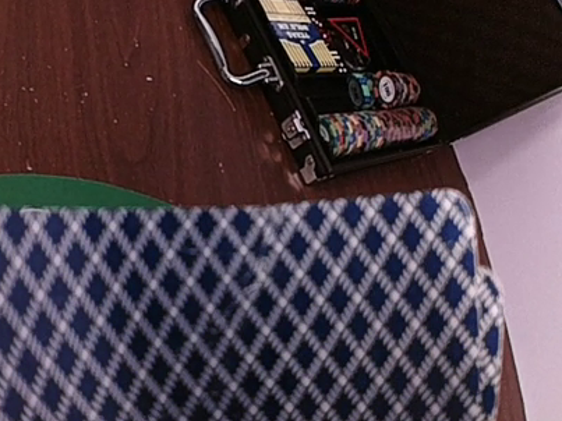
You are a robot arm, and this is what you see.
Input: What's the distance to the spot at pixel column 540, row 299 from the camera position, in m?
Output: about 0.510 meters
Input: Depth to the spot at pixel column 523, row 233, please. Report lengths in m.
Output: about 0.532 meters
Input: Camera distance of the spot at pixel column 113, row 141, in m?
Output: about 0.313 meters
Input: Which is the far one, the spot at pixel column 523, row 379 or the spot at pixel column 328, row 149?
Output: the spot at pixel column 523, row 379
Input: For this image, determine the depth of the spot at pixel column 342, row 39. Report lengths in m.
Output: about 0.491 meters
